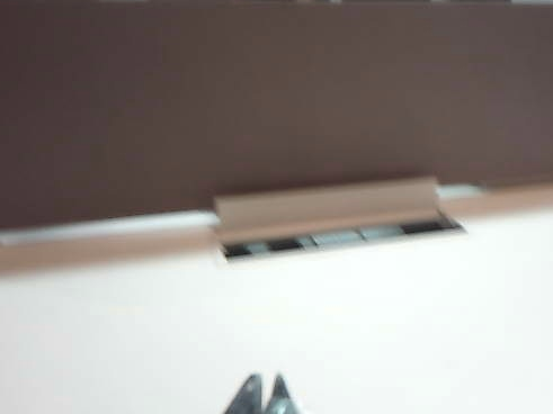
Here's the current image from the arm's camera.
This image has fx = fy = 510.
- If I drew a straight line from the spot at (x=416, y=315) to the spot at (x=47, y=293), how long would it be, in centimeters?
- 44.4 centimeters.
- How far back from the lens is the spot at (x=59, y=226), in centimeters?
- 80.5 centimeters.
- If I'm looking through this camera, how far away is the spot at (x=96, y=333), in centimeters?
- 57.1 centimeters.
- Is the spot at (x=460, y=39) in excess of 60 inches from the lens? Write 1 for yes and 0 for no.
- 0
